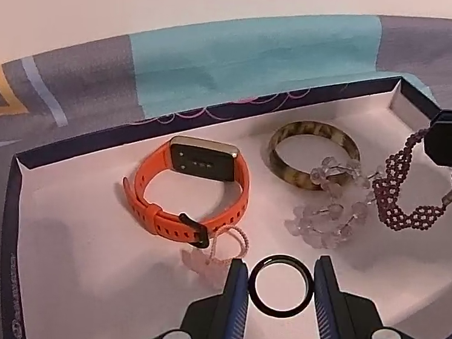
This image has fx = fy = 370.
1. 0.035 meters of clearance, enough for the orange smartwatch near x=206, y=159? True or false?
false
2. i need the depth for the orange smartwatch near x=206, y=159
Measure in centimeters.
21.7 centimeters
